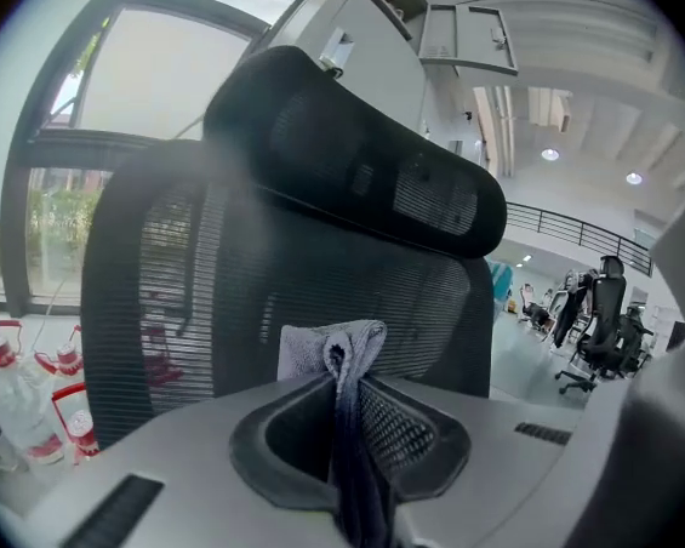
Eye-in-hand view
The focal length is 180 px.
* **extra depth of the spot at (416, 344) over the spot at (221, 403):** 17 centimeters
* **nearest pick (the spot at (426, 184), the spot at (290, 260)):** the spot at (290, 260)
* **the spot at (380, 439) camera range:** 7 centimeters
* **the spot at (183, 292) camera range:** 12 centimeters
* **the spot at (284, 127) depth value:** 12 centimeters
* **direct distance the spot at (426, 184)–the spot at (380, 439):** 25 centimeters
